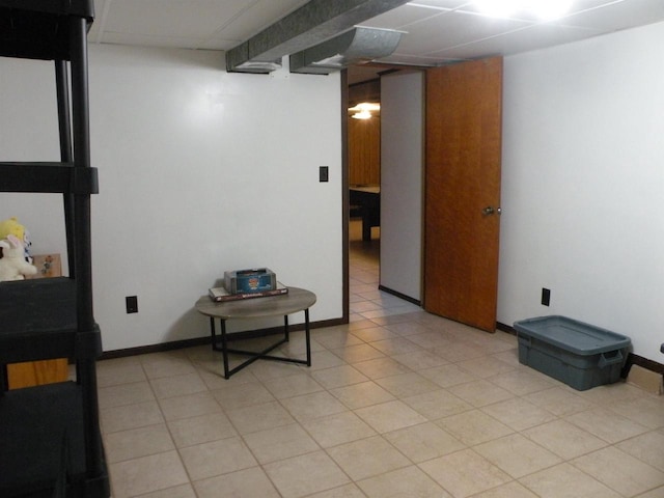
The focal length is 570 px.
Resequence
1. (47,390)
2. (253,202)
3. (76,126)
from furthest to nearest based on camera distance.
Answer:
(253,202), (47,390), (76,126)

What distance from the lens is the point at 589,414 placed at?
9.77 feet

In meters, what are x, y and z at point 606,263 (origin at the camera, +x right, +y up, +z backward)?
(1.66, -0.08, -3.48)

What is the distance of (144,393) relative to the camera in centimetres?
325

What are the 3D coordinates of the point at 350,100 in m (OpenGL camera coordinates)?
(0.24, 1.96, -7.54)

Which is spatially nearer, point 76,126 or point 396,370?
point 76,126

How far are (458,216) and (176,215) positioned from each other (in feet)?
6.86

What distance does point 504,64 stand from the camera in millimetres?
4105

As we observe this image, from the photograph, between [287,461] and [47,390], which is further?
[287,461]

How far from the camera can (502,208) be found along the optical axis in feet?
13.9

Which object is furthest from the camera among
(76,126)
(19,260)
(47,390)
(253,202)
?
(253,202)

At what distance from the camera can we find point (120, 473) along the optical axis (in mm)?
2443

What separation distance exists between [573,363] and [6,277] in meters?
2.90

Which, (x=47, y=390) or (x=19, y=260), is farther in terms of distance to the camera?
(x=19, y=260)

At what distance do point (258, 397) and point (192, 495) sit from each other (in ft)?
3.01

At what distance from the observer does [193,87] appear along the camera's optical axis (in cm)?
374

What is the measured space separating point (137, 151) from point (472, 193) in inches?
93.0

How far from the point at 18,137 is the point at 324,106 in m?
1.99

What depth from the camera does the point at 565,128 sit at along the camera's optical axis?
367 centimetres

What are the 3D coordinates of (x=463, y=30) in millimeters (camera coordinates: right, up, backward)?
(736, 1224, -3219)

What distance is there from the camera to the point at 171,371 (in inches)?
140

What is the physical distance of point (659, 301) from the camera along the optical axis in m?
3.20

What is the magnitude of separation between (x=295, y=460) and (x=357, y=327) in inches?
77.8
